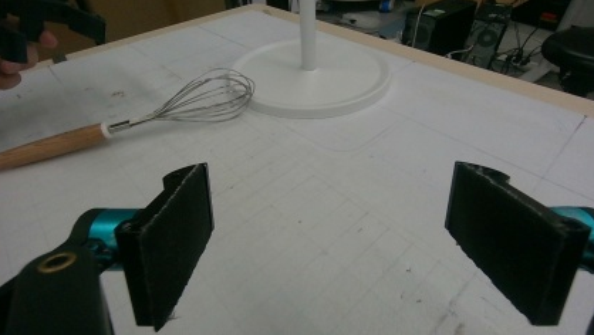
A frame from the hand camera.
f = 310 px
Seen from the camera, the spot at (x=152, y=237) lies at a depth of 0.07m.
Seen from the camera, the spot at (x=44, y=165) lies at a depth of 0.30m.
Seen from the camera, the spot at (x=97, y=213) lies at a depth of 0.08m.
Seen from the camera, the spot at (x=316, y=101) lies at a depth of 0.34m.
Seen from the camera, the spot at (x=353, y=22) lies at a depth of 2.48m.
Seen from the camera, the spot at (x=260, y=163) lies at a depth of 0.28m.
